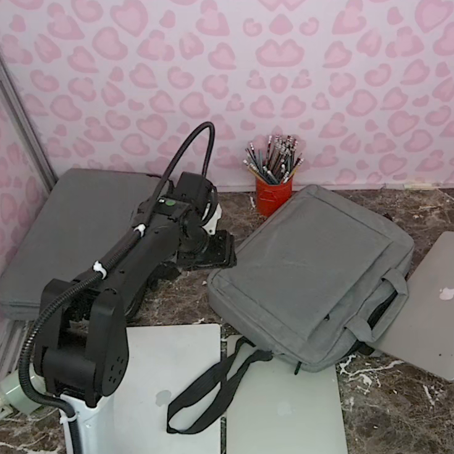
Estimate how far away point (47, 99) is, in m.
1.066
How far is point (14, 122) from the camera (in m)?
1.067
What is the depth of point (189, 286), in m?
1.048
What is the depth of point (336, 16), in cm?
93.0
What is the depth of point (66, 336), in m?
0.552
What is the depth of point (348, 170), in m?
1.241
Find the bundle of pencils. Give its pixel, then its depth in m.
(275, 165), 1.113 m
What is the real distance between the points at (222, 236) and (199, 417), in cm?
32.4
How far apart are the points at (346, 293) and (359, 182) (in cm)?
42.0
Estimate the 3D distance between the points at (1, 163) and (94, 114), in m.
0.233
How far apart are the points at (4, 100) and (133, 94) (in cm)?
27.6
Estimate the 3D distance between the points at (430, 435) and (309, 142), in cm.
70.0
